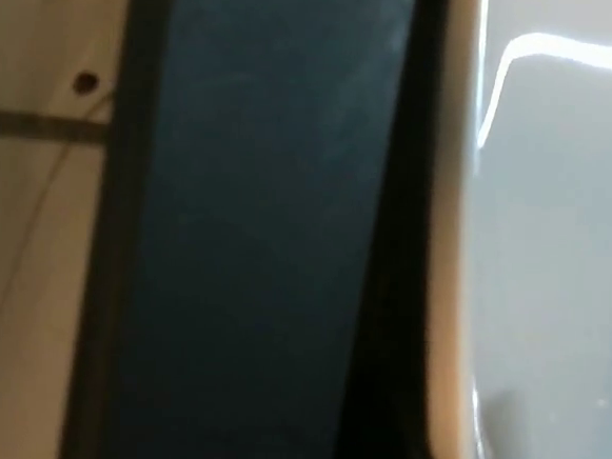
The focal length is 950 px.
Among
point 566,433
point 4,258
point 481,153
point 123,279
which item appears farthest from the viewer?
point 566,433

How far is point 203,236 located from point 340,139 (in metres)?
0.014

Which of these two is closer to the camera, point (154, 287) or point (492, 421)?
point (154, 287)

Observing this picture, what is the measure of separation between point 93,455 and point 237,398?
0.038ft

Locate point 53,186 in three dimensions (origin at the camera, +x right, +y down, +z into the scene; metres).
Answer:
(-0.023, -0.004, 0.086)

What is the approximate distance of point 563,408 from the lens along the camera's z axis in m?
0.146

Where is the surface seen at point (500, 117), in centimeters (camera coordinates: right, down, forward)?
(2.5, -1.4, 12.6)

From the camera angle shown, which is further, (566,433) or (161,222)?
(566,433)

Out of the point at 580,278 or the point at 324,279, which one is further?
the point at 580,278

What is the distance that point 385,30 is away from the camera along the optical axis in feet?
0.238

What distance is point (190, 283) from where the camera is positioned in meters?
0.064

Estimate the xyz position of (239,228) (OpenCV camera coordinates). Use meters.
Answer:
(-0.005, 0.000, 0.066)

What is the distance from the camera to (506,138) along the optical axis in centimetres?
12.8

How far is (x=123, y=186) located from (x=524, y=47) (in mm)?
78

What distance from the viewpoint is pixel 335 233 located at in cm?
7.3

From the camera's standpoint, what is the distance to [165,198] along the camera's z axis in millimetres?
62

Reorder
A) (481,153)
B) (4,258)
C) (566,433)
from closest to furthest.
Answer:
(4,258) < (481,153) < (566,433)

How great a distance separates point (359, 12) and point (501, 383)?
8.0 cm

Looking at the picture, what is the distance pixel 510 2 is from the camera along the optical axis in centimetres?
12.4

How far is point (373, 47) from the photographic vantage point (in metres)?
0.072

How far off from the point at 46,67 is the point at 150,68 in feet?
0.085

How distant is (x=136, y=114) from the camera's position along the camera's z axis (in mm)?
62
